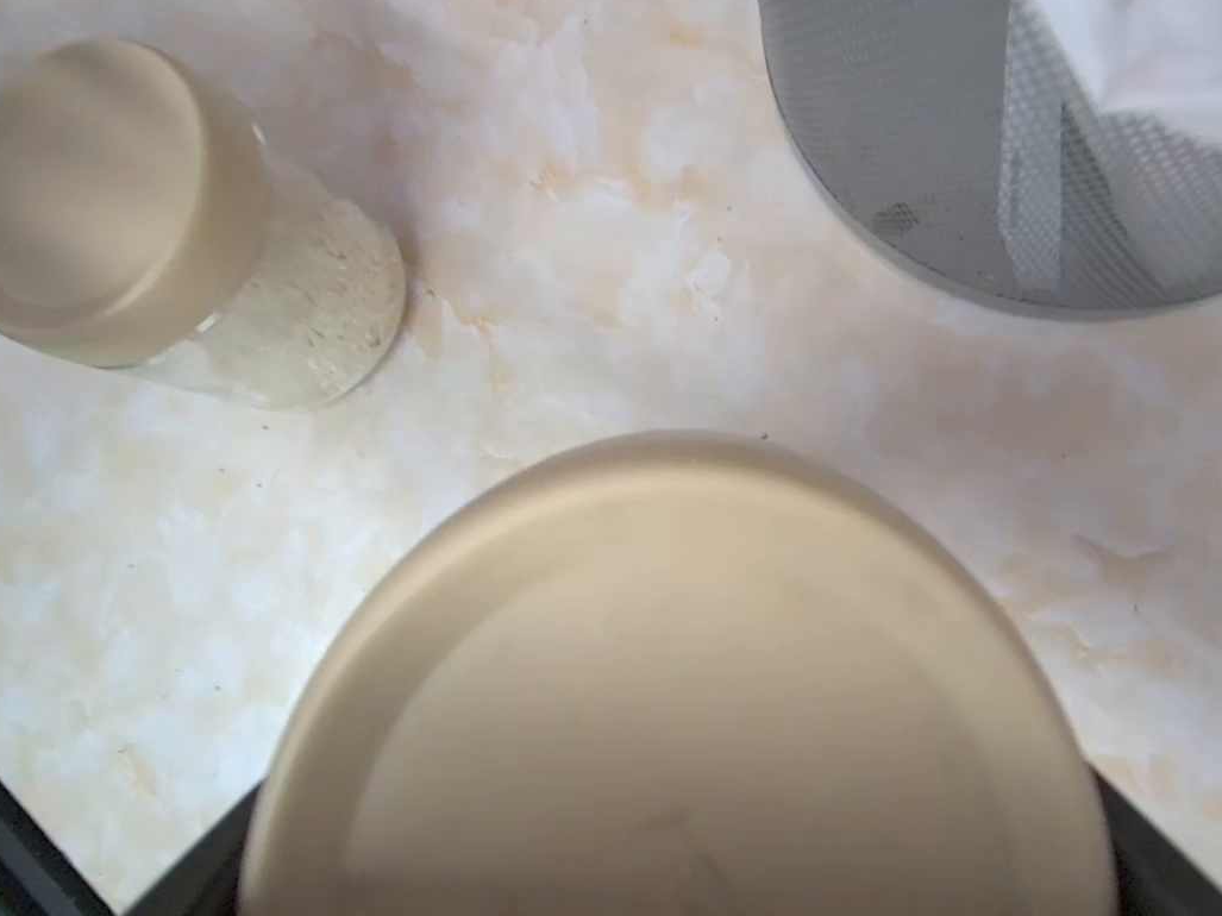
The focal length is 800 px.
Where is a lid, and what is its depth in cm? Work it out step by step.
Location: (681, 754)
Endpoints: (271, 764), (1085, 764)
Size in the image = 1085 − 271 = 814 px
Physical size ≈ 7.5 cm
Distance = focal length × physical size ÷ size in the image = 800 × 7.5 ÷ 814 = 7.4 cm
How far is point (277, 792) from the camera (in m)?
0.073
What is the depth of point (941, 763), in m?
0.074
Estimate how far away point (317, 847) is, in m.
0.073
